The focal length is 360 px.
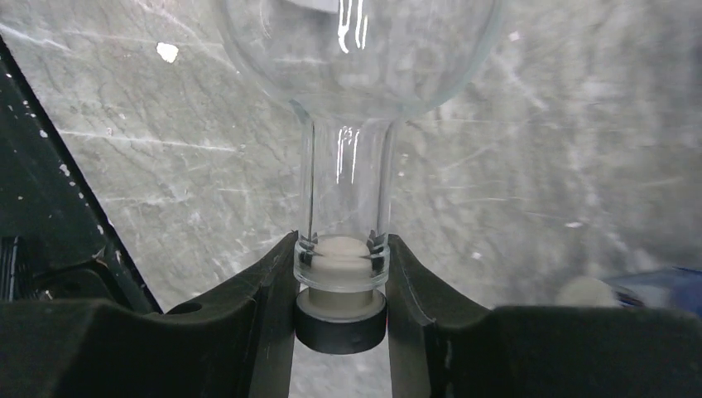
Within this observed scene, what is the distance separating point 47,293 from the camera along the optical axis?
211mm

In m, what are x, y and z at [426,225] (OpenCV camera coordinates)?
(0.044, 0.018, 0.229)

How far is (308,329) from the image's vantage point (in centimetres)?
11.2

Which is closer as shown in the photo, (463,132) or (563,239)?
(463,132)

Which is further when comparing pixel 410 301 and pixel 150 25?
pixel 150 25

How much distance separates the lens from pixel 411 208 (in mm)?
224

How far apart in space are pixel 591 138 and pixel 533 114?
43mm

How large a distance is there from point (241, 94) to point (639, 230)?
273mm

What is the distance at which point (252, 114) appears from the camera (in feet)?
0.64

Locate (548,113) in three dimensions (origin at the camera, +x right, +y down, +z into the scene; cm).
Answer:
(11.2, -4.9, 21.0)

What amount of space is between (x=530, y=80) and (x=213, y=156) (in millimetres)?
184

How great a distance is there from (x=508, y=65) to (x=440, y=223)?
100 millimetres

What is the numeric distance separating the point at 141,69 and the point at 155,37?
0.02 meters

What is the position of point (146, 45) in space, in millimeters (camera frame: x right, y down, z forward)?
(-106, -77, 180)

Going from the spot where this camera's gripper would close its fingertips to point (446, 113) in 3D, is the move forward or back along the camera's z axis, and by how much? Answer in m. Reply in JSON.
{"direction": "forward", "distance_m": 0.055}

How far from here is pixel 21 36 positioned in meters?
0.17

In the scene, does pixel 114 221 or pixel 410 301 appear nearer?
pixel 410 301

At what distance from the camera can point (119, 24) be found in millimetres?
176

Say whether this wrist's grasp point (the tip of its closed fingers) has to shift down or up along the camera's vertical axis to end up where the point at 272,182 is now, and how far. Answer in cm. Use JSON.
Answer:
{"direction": "up", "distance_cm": 2.8}

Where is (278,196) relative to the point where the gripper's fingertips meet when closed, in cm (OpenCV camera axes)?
(-4.1, -1.9, 6.5)

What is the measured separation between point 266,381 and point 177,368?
39 mm

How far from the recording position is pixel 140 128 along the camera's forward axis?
0.19 m

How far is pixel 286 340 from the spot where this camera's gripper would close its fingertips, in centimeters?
5.2

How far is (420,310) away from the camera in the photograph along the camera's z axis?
7.1cm

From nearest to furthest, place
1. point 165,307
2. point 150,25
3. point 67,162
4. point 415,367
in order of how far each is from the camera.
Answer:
point 415,367, point 150,25, point 67,162, point 165,307

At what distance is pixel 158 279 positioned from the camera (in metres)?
0.23

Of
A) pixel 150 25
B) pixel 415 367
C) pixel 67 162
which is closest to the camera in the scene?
pixel 415 367
